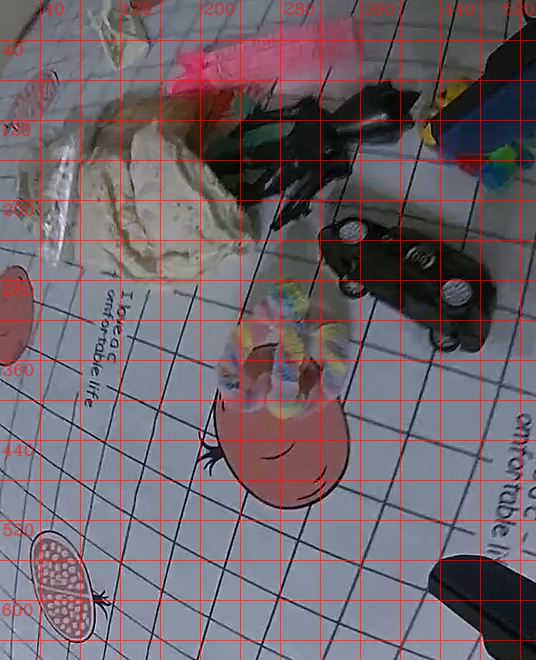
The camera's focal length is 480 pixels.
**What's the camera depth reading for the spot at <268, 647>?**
Roughly 0.185 metres from the viewpoint.

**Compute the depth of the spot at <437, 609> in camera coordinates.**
I'd estimate 0.159 metres.

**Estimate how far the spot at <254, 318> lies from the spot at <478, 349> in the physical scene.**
~0.084 metres

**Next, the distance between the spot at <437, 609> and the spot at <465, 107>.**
roughly 0.177 metres

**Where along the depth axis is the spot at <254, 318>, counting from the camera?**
I'd estimate 0.180 metres.

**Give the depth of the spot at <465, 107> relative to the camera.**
The depth is 0.089 metres.

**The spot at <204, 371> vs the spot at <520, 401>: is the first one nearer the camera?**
No.

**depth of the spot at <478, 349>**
Its depth is about 0.165 metres.

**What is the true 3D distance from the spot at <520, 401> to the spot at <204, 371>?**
I'd say 0.141 metres.

